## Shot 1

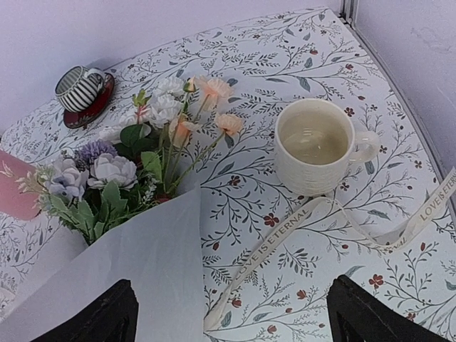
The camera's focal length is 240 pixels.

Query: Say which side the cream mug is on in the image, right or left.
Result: right
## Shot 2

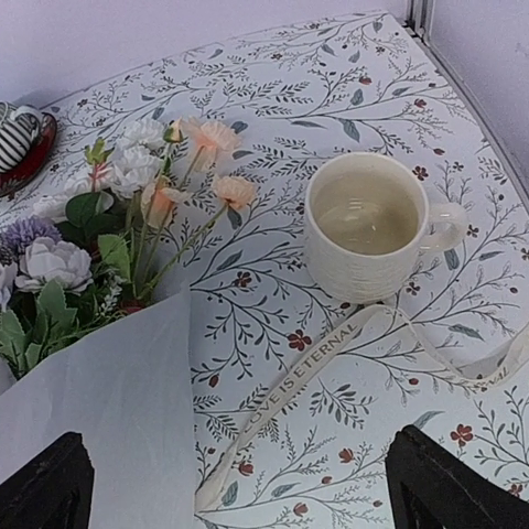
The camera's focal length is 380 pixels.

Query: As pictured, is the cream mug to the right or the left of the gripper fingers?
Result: right
